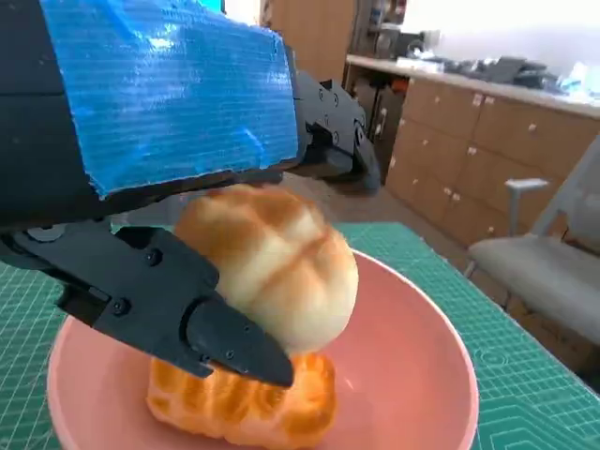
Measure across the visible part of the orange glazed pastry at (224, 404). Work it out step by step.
Actual size ≈ 10.1 cm
Edges: (148, 407), (337, 400)
Size in the image = √((337 - 148)² + (407 - 400)²) = 189 px
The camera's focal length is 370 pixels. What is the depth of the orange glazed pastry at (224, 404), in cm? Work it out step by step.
Distance from the camera = focal length × actual size / size in the image = 370 × 10.1 / 189 = 19.8 cm
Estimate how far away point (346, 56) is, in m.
3.062
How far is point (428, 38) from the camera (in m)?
2.653
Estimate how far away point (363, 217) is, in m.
2.256
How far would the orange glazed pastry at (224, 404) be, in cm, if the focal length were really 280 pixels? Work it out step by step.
Distance from the camera = focal length × actual size / size in the image = 280 × 10.1 / 189 = 15.0 cm
